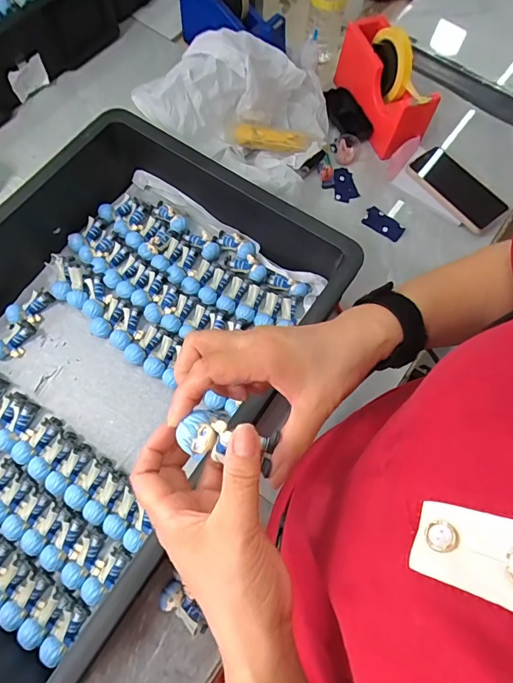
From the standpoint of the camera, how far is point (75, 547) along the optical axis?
0.454 metres

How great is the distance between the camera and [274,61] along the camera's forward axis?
1.883 ft

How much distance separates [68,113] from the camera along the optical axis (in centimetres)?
67.8

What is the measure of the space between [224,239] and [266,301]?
0.108 m

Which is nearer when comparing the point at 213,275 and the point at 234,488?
the point at 234,488

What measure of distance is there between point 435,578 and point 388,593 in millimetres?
22

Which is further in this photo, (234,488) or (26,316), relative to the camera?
(26,316)

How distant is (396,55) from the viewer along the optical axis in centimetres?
54.0

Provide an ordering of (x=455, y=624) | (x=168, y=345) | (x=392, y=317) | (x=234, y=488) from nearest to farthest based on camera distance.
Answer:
(x=455, y=624)
(x=234, y=488)
(x=392, y=317)
(x=168, y=345)

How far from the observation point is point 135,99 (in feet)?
1.910

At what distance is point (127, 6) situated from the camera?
0.778 m

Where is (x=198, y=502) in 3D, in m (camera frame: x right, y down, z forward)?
(-0.036, 0.099, 0.251)

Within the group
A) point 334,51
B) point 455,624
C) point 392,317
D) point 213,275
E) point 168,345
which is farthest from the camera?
point 334,51

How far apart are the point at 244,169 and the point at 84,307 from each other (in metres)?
0.293

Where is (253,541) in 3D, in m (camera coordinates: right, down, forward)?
(-0.002, 0.102, 0.207)

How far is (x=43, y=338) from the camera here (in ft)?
1.795

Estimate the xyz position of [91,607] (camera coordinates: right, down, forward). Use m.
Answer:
(-0.172, 0.277, 0.426)

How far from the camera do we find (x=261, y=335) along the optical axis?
26.6 centimetres

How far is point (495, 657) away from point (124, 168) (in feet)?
2.138

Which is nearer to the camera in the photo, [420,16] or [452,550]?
[452,550]

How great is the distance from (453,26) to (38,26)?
26.22 inches

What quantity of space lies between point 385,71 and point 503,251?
0.375 metres

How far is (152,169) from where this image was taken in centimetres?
58.0
